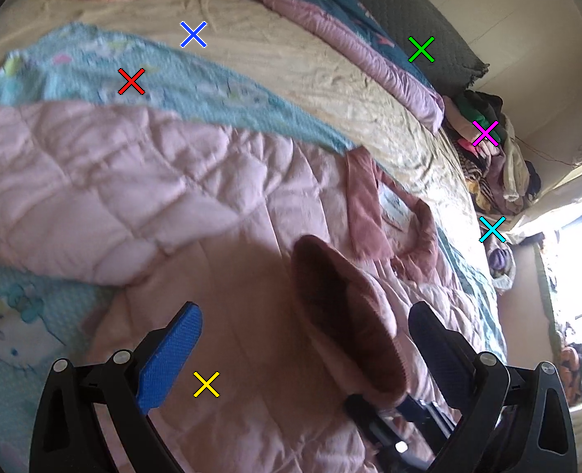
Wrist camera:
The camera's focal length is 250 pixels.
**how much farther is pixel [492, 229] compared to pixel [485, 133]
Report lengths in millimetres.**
172

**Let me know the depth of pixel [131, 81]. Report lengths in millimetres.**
226

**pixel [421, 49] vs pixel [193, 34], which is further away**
pixel [421, 49]

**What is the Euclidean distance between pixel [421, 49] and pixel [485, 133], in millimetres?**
704

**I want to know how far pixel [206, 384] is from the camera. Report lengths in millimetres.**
140

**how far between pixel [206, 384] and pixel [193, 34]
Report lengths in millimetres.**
540

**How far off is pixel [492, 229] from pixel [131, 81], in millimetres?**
1910

